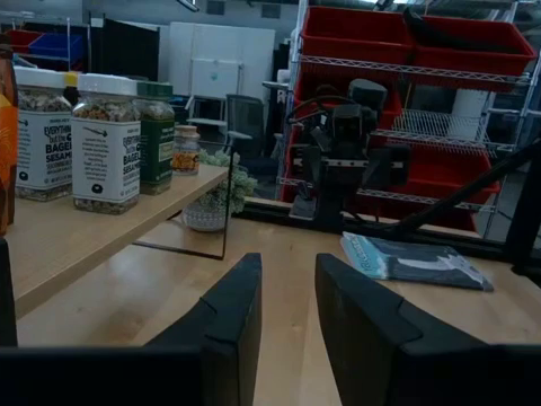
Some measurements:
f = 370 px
nearest pick (the point at (129, 331), the point at (151, 211))	point at (151, 211)
nearer the camera, the point at (445, 244) or the point at (58, 176)	point at (58, 176)
distant one of the point at (246, 74), the point at (95, 144)	point at (246, 74)
the point at (246, 74) to the point at (95, 144) dist (mm)	4668
the point at (187, 305) depth (mm)	431
direct distance the point at (187, 305)–the point at (151, 211) (mm)	166
true distance the point at (129, 331) to the point at (58, 176) (mm)	172
